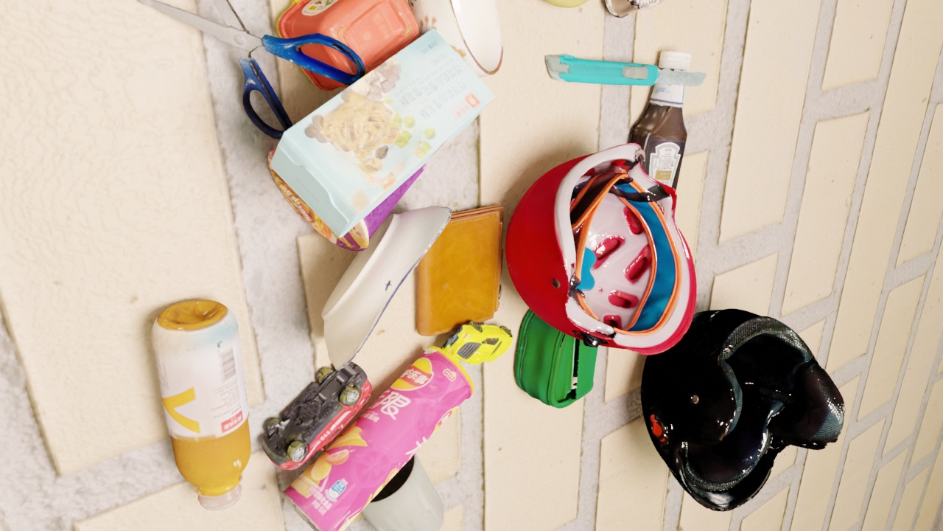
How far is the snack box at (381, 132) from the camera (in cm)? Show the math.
Endpoints: (299, 199), (460, 54)
True span ~ 16.4 cm
Span in the image = sqrt((460 - 299)**2 + (199 - 54)**2) = 217 px
Focal length ~ 680 px
Depth = focal length * true span / span in the image = 680 * 16.4 / 217 = 51.4 cm
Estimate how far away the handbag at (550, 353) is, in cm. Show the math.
Endpoints: (515, 345), (592, 387)
True span ~ 11.0 cm
Span in the image = sqrt((592 - 515)**2 + (387 - 345)**2) = 88 px
Depth = focal length * true span / span in the image = 680 * 11.0 / 88 = 85.0 cm
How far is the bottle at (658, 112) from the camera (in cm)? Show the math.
Endpoints: (679, 51), (653, 178)
True span ~ 16.0 cm
Span in the image = sqrt((679 - 653)**2 + (178 - 51)**2) = 130 px
Depth = focal length * true span / span in the image = 680 * 16.0 / 130 = 83.7 cm
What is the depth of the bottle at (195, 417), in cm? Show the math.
Endpoints: (188, 300), (221, 508)
True span ~ 18.2 cm
Span in the image = sqrt((221 - 188)**2 + (508 - 300)**2) = 211 px
Depth = focal length * true span / span in the image = 680 * 18.2 / 211 = 58.7 cm
